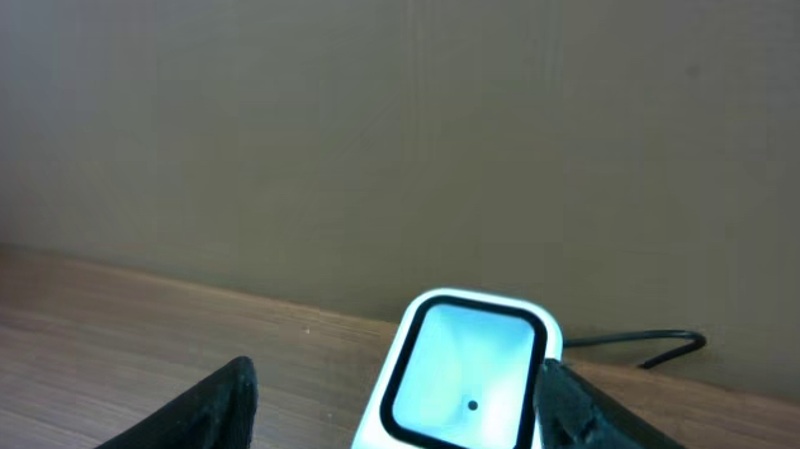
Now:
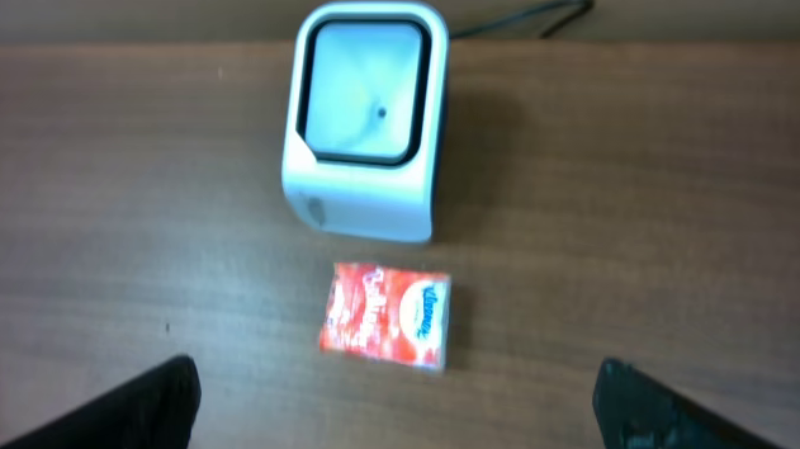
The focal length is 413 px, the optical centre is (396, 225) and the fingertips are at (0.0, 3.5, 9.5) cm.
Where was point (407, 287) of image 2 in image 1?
out of view
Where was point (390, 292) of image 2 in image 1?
out of view
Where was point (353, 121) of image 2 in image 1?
[441, 405]
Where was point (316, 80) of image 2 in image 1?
[416, 353]
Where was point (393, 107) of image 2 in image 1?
[487, 401]
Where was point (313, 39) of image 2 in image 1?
[423, 313]
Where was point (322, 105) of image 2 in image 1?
[415, 381]
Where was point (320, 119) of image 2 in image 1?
[409, 395]
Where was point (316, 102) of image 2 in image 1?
[410, 376]
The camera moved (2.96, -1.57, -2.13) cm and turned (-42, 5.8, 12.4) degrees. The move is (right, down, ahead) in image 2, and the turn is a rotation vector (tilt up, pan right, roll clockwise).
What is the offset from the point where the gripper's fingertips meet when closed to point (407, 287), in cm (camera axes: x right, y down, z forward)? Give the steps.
Same point in image 1: out of view, so can't triangulate
Estimated depth: about 23.2 cm
Right of the camera = (x - centre x) * depth / focal length = (407 - 396) * 23.2 / 413 = 0.6 cm
Down from the camera = (y - centre y) * depth / focal length = (287 - 225) * 23.2 / 413 = 3.5 cm
From the fingertips = (right, down, depth) - fingertips = (0.6, 3.5, 23.2) - (0.0, 3.5, 9.5) = (0.6, 0.0, 13.7) cm
Would the fingertips close on that exact spot? no
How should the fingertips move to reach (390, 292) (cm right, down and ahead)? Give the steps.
Same point in image 1: out of view, so can't triangulate
Estimated depth: about 23.3 cm
Right of the camera = (x - centre x) * depth / focal length = (390 - 396) * 23.3 / 413 = -0.3 cm
Down from the camera = (y - centre y) * depth / focal length = (292 - 225) * 23.3 / 413 = 3.8 cm
From the fingertips = (right, down, depth) - fingertips = (-0.3, 3.8, 23.3) - (0.0, 3.5, 9.5) = (-0.3, 0.3, 13.8) cm
Would the fingertips close on that exact spot? no
